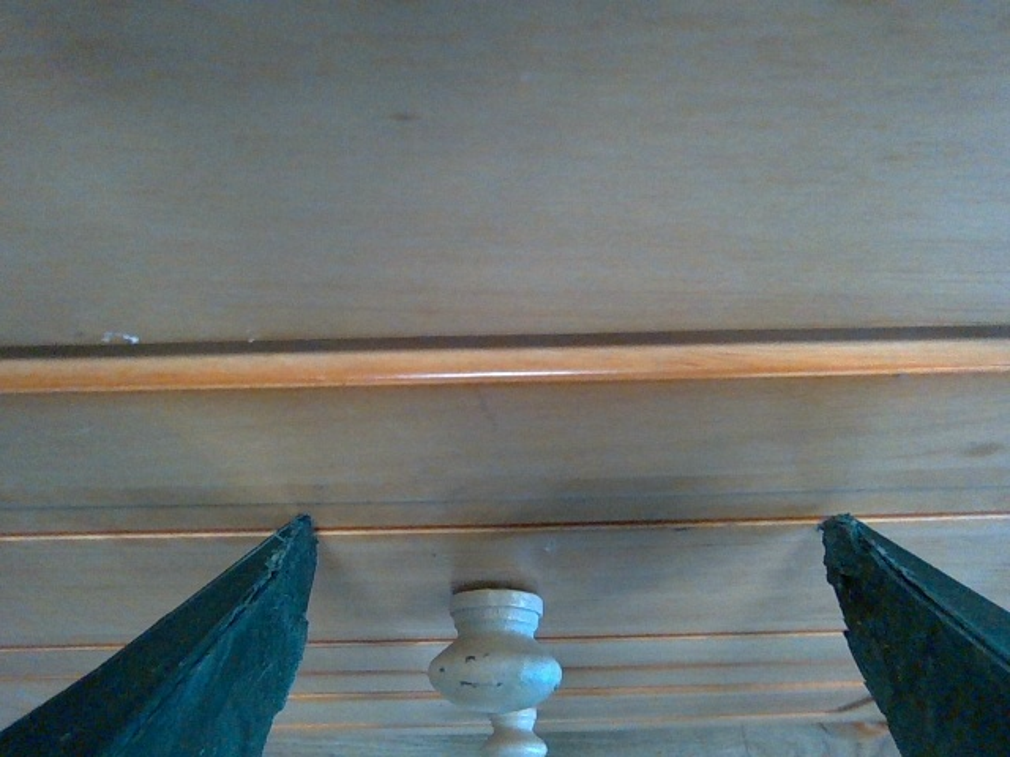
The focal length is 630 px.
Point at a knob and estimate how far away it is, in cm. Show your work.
Position in the image: (494, 664)
Edges: (433, 657), (560, 684)
Size in pixels = sqrt((560 - 433)^2 + (684 - 657)^2) = 130 px
Actual size: about 2.4 cm
Distance from the camera = focal length * actual size / size in pixels = 630 * 2.4 / 130 = 11.6 cm
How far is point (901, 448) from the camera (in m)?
0.084
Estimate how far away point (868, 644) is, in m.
0.087
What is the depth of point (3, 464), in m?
0.081
